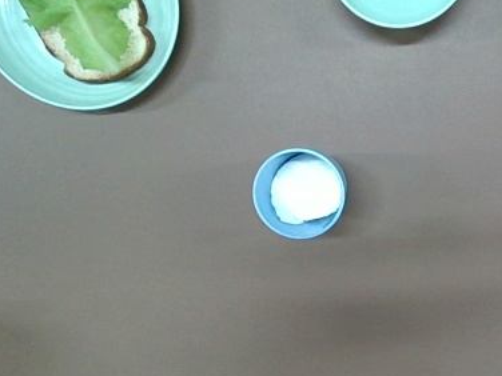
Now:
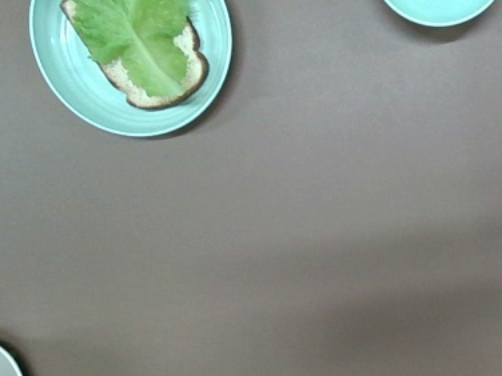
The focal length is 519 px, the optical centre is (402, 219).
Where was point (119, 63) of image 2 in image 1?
[58, 30]
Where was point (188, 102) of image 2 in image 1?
[130, 78]
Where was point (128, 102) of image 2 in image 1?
[66, 72]
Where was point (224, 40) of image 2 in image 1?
[172, 19]
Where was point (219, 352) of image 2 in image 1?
[143, 340]
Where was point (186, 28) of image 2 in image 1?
[132, 2]
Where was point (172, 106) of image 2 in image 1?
[113, 81]
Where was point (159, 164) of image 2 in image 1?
[95, 140]
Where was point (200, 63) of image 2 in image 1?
[145, 40]
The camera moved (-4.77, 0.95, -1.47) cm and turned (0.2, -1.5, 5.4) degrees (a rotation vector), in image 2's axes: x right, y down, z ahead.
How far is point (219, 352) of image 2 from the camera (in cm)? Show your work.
In image 1: (143, 340)
Lens distortion: small
Without the rotation = (143, 340) rotated by (-0.2, 1.5, -5.4) degrees = (172, 363)
Disparity in x = 172 − 219 = -47 px
Pixels from centre = 172 − 402 = -230 px
Depth = (focal length × move right − pixels from centre × move ahead) / disparity = (519 × (-4.77) − (-230) × (-1.47)) / (-47) = (-2475.63 − 338.1) / (-47) = -2813.73 / (-47) = 59.9 cm
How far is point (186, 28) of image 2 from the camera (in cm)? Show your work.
In image 1: (132, 2)
Lens distortion: small
Without the rotation = (132, 2) rotated by (-0.2, 1.5, -5.4) degrees = (131, 32)
Disparity in x = 131 − 186 = -55 px
Pixels from centre = 131 − 402 = -271 px
Depth = (focal length × move right − pixels from centre × move ahead) / disparity = (519 × (-4.77) − (-271) × (-1.47)) / (-55) = (-2475.63 − 398.37) / (-55) = -2874 / (-55) = 52.3 cm
